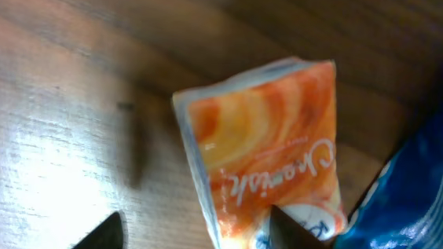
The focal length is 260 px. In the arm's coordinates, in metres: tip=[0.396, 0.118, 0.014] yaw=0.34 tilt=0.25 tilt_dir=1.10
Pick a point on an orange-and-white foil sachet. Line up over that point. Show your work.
Orange-and-white foil sachet: pixel (262, 154)
Going straight down, the gripper lands at: (180, 201)
Error right in the image ≈ 0.026 m
Error up in the image ≈ 0.030 m
Image right, in the arm's axes = (cos(yaw), sin(yaw)) = (cos(0.34), sin(0.34)) = (0.943, 0.333)
Image up, in the arm's axes = (-sin(yaw), cos(yaw)) = (-0.333, 0.943)
Move = error right * image right + error up * image up = 0.026 * (0.943, 0.333) + 0.030 * (-0.333, 0.943) = (0.015, 0.037) m
New position = tip + move = (0.396, 0.118) + (0.015, 0.037) = (0.411, 0.155) m
Length of the move = sqrt(0.015^2 + 0.037^2) = 0.040 m
Lined up before moving (within 0.02 m)? 0.040 >= 0.02, so no
